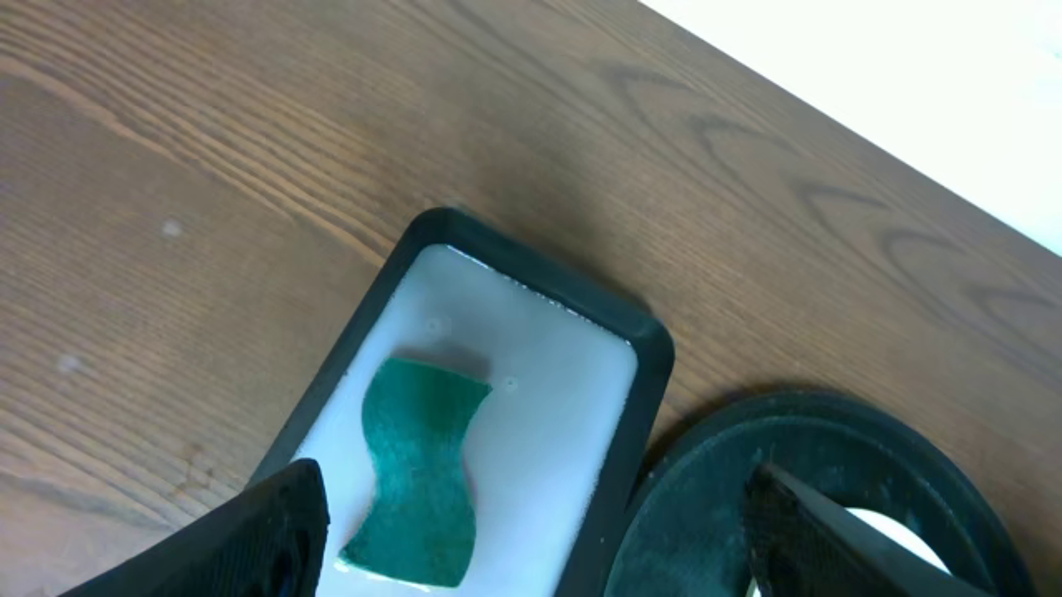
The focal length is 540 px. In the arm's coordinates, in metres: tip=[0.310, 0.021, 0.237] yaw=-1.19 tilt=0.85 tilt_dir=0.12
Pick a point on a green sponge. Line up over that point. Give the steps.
Green sponge: at (410, 544)
Spot straight below the gripper: (416, 492)
Gap right in the picture: about -0.001 m
Gap up in the picture: about -0.025 m
Picture right, in the arm's axes = (cos(yaw), sin(yaw)) = (cos(-1.19), sin(-1.19)) = (0.372, -0.928)
Picture up, in the arm's axes = (-sin(yaw), cos(yaw)) = (0.928, 0.372)
Move = gap right * picture right + gap up * picture up = -0.001 * (0.372, -0.928) + (-0.025) * (0.928, 0.372) = (-0.024, -0.008) m
Goal = tip + move = (0.310, 0.021) + (-0.024, -0.008) = (0.286, 0.013) m
Distance to move = sqrt((-0.024)^2 + (-0.008)^2) = 0.025 m
Already lined up (within 0.02 m)? 0.025 >= 0.02, so no
